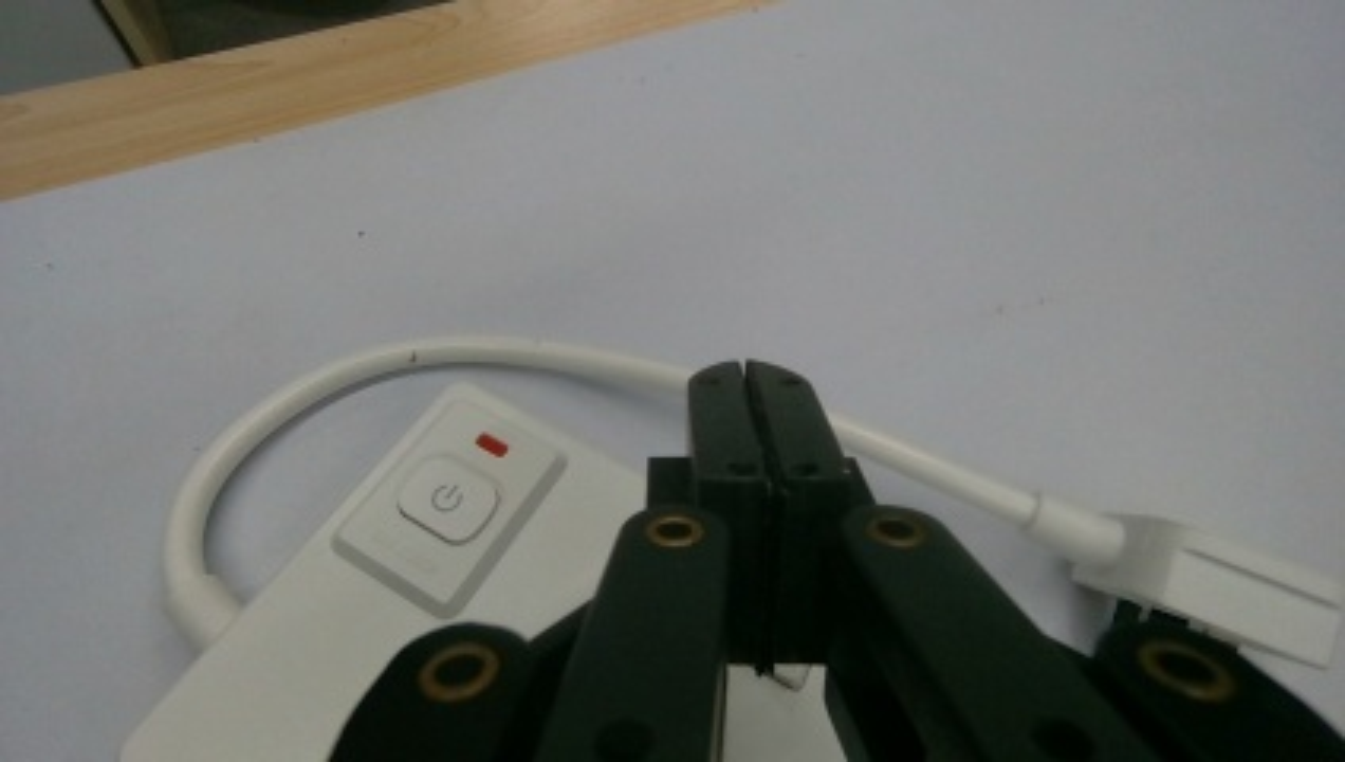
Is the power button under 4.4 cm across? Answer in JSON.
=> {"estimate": true}
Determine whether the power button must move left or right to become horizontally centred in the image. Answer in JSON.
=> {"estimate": "right"}
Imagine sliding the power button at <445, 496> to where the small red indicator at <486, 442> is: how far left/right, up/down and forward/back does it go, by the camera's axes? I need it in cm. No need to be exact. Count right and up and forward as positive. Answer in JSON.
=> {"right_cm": 1, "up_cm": 1, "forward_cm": 1}
